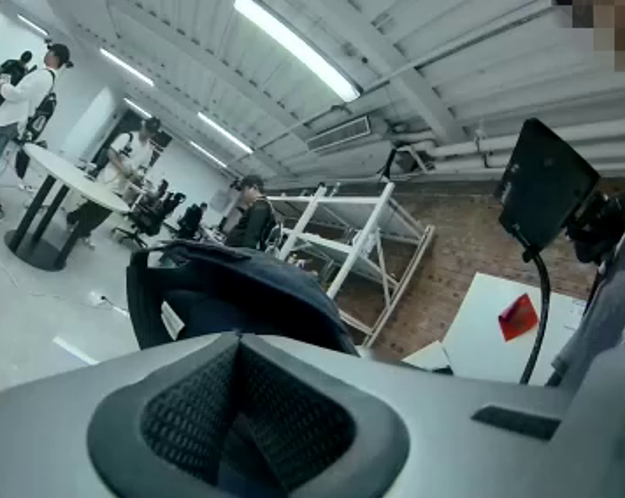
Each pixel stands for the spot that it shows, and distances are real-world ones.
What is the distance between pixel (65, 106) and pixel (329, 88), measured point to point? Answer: About 4.61 meters
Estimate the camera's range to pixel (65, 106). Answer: About 2.92 meters
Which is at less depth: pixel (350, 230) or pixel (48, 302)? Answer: Pixel (48, 302)
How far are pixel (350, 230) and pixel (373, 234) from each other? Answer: About 1.07 meters
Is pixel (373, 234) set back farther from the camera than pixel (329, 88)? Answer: No
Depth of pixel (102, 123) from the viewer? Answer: About 3.37 meters
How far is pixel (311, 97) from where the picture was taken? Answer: About 2.78 meters
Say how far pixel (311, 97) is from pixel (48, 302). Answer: About 3.18 meters
